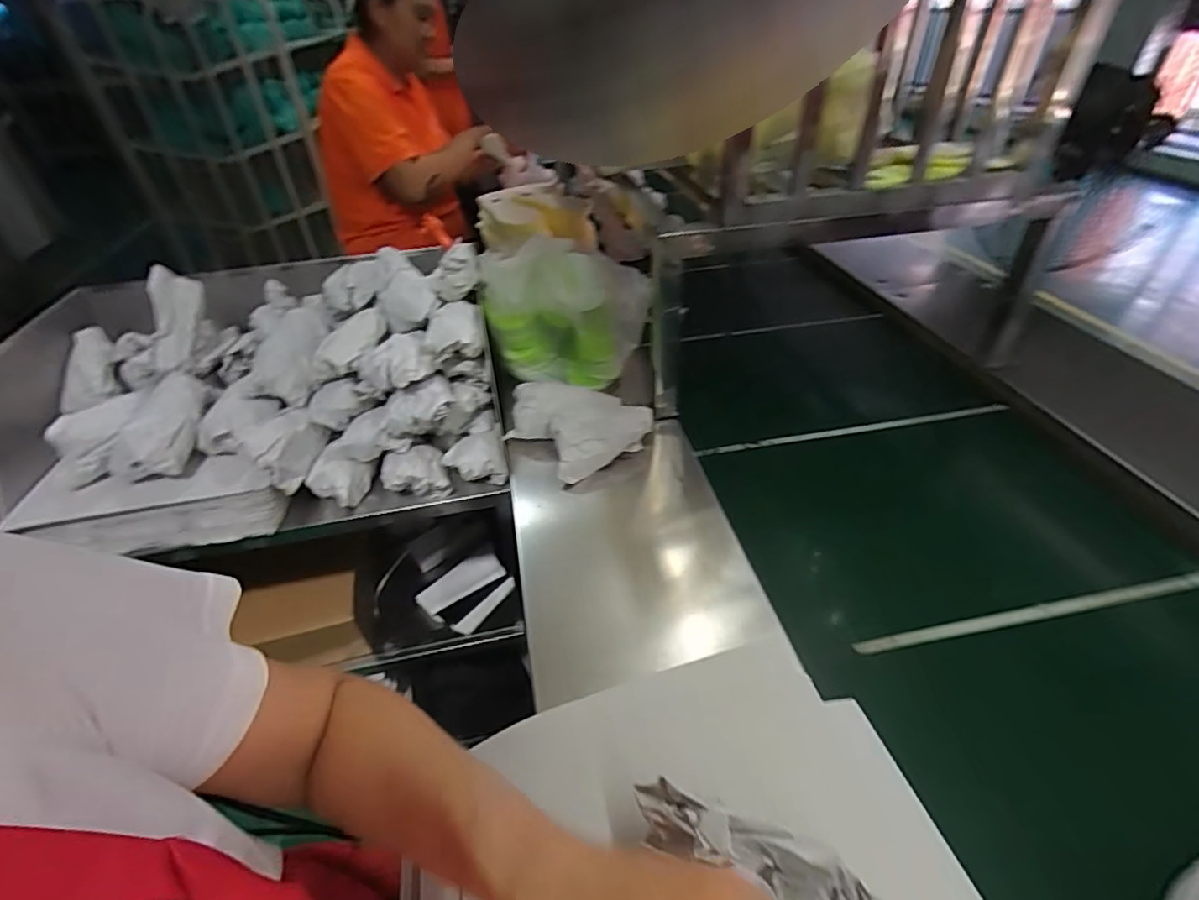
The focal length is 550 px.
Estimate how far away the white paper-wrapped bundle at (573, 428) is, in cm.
74.9
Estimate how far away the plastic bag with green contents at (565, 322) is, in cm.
85.4
